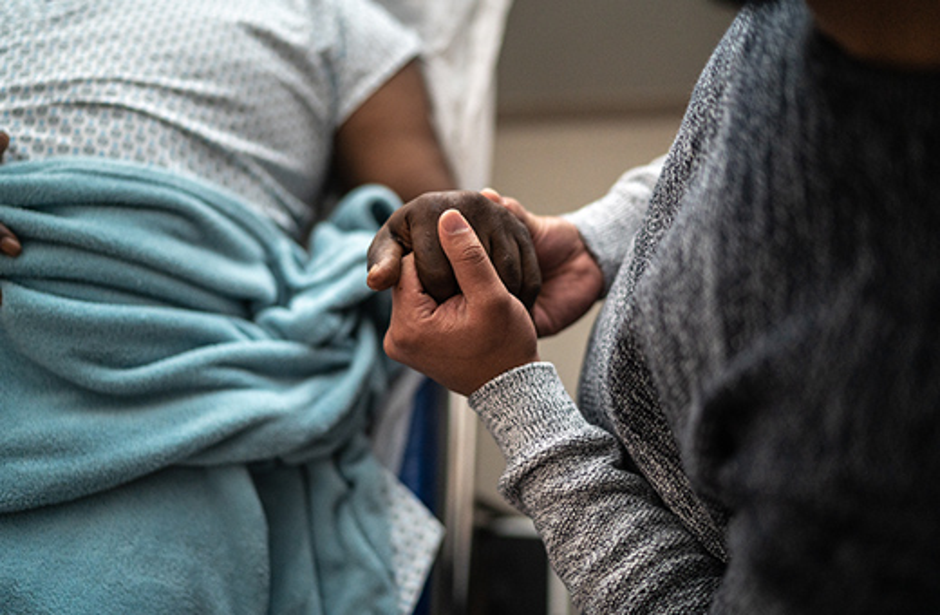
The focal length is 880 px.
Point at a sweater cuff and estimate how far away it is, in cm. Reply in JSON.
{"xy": [525, 407], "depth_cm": 69.9}
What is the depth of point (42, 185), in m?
0.844
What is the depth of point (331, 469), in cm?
93.5
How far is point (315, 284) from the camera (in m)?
0.968
